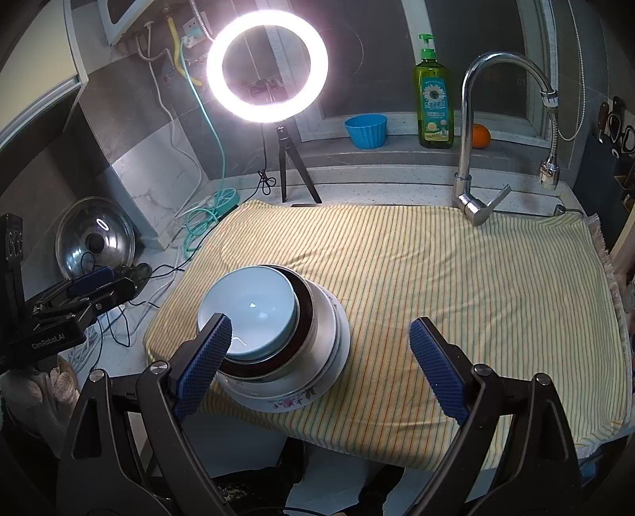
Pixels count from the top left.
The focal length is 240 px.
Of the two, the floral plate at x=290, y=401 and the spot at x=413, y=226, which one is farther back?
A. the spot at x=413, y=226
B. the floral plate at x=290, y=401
A
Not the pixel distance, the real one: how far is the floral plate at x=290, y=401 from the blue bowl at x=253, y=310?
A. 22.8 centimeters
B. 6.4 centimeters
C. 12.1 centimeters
C
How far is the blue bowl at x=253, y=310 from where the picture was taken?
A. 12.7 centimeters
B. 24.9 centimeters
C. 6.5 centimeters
B
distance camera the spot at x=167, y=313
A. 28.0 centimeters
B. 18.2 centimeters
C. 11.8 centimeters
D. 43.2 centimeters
D
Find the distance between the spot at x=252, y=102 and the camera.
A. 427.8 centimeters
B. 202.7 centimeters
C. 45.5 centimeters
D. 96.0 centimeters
C
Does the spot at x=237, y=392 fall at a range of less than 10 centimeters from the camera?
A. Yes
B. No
B
